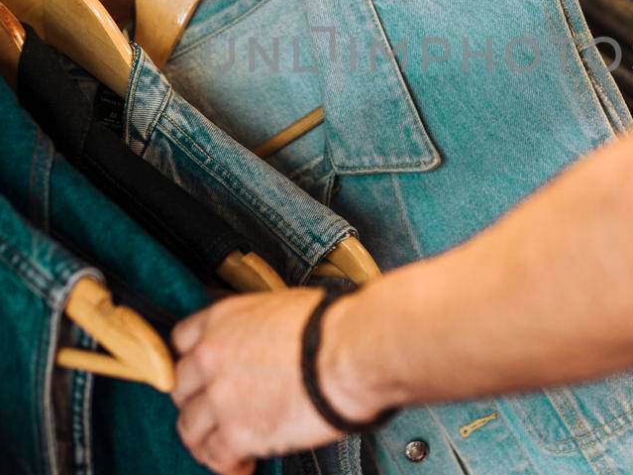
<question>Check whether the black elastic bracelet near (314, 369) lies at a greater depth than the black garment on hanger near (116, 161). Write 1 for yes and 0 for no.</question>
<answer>0</answer>
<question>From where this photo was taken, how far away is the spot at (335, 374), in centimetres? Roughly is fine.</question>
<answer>88 cm</answer>
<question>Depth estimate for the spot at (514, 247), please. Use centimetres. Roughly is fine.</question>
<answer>81 cm</answer>
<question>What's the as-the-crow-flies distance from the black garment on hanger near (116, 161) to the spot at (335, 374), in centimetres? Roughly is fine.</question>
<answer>24 cm</answer>
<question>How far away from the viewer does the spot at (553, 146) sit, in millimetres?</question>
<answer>1184 mm</answer>
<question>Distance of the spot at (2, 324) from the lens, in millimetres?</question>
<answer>956 mm</answer>
